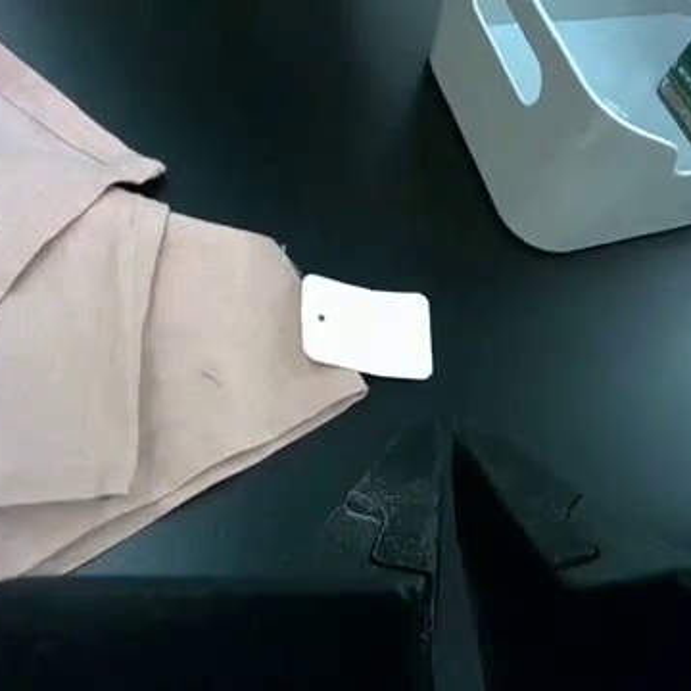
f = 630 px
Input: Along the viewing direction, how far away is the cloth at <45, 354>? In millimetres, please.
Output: 188 mm
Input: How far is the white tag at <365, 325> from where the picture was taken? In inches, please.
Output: 8.9 in
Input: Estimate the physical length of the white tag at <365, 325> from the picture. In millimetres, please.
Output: 48 mm
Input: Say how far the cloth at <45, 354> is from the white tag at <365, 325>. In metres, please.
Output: 0.103 m
